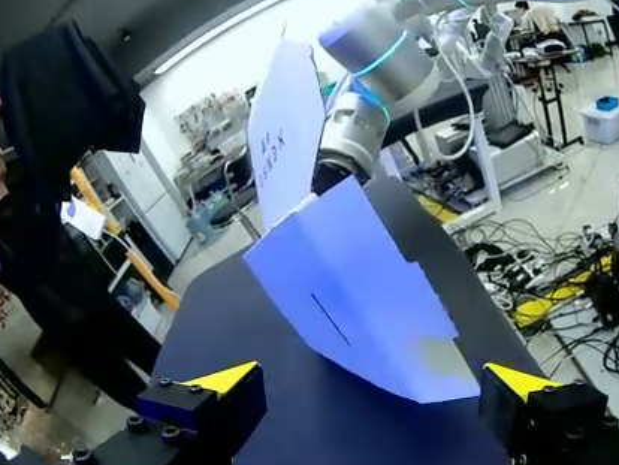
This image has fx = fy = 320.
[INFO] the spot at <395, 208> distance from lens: 25 inches.
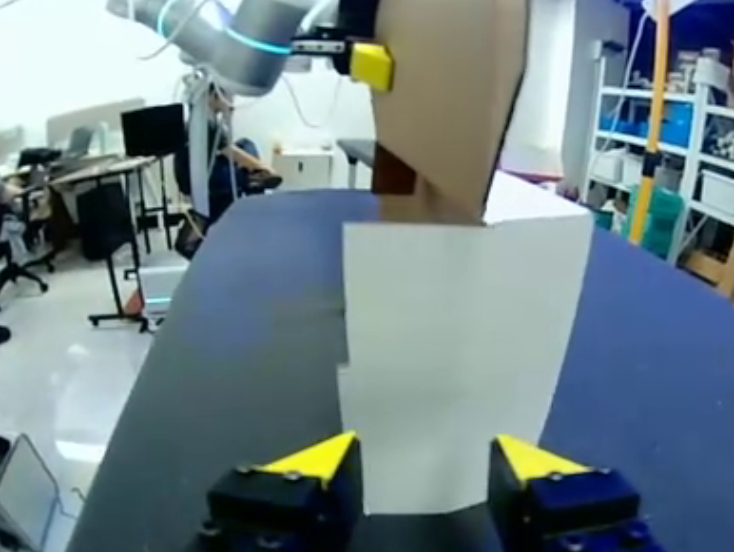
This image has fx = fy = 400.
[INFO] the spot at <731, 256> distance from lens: 63 inches.
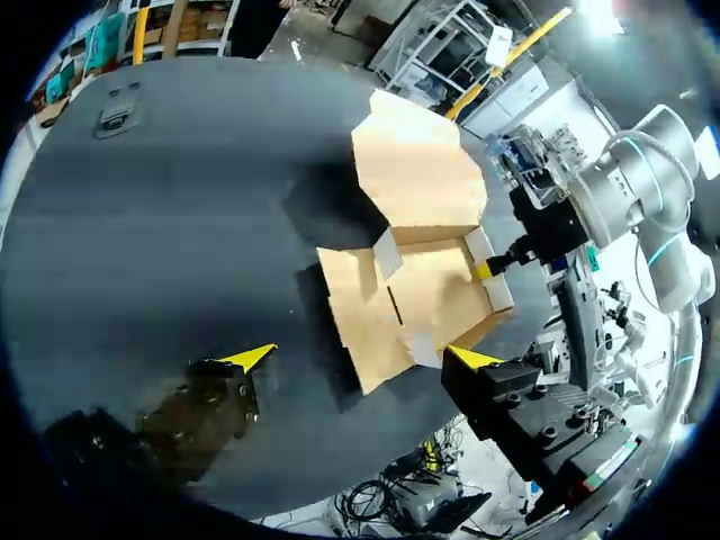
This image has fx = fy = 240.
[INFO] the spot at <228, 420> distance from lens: 2 inches.
